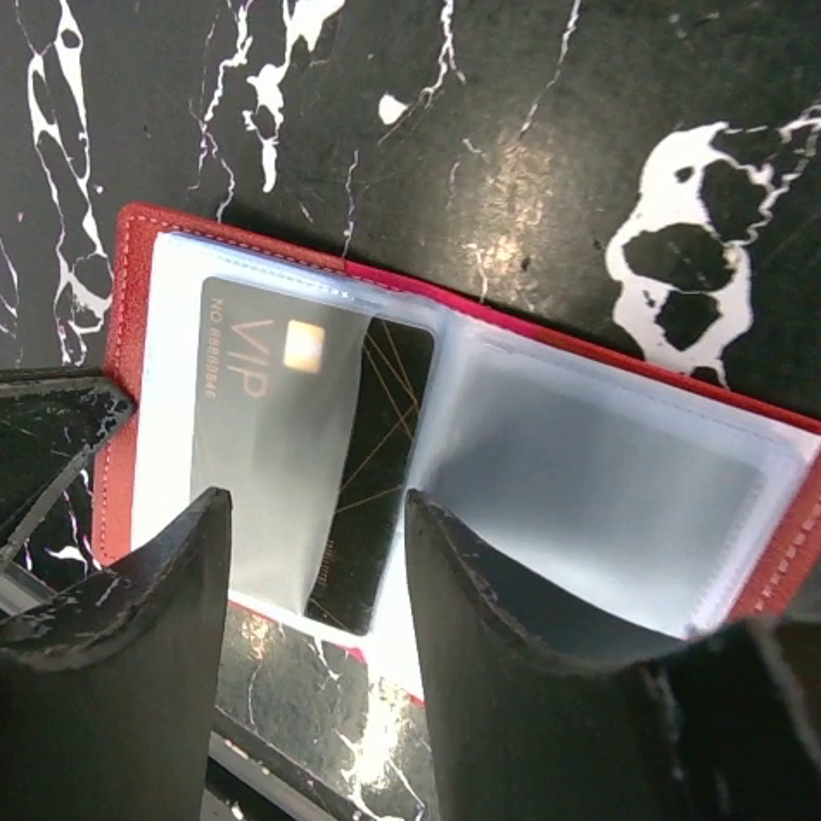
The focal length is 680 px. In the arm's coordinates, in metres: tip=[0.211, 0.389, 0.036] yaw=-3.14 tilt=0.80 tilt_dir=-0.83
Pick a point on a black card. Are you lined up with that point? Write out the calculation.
Black card: pixel (308, 388)
Going straight down, the gripper lands at: (349, 491)
Gap right in the picture ≈ -0.009 m
Gap up in the picture ≈ 0.025 m
Picture right, in the arm's axes = (cos(yaw), sin(yaw)) = (cos(-3.14), sin(-3.14)) = (-1.000, -0.002)
Picture up, in the arm's axes = (-sin(yaw), cos(yaw)) = (0.002, -1.000)
Move = gap right × picture right + gap up × picture up = -0.009 × (-1.000, -0.002) + 0.025 × (0.002, -1.000) = (0.009, -0.025) m
Goal = tip + move = (0.211, 0.389) + (0.009, -0.025) = (0.220, 0.364) m
Distance to move = √(0.009² + (-0.025)²) = 0.027 m
Lined up (within 0.02 m)? 0.027 ≥ 0.02, so no
